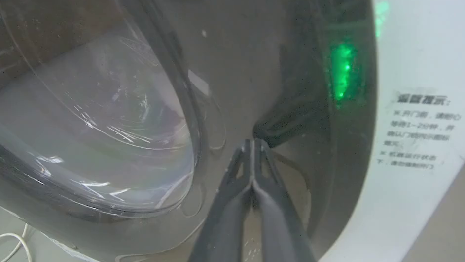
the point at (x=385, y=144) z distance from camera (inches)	5
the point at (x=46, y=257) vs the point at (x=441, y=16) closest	point at (x=441, y=16)
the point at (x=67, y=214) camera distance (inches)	12
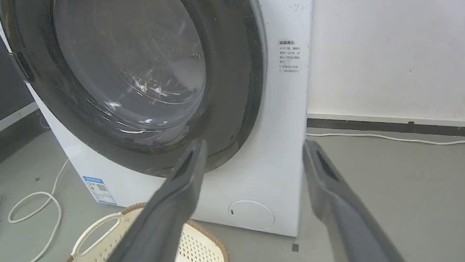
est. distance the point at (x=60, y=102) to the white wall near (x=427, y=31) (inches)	41
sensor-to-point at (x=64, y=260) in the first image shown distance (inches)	24
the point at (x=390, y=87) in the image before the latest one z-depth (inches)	4
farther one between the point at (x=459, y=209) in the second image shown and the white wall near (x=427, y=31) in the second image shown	white wall near (x=427, y=31) in the second image shown
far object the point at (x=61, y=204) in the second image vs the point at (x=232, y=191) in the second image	point at (x=61, y=204) in the second image
